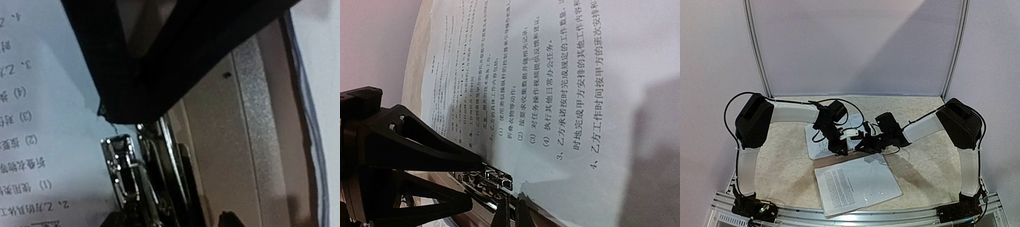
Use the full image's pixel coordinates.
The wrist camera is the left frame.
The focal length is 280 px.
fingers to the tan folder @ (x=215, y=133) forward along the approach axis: 2 centimeters.
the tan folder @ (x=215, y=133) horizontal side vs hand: Right.
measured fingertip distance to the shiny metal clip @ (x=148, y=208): 1 centimeter.
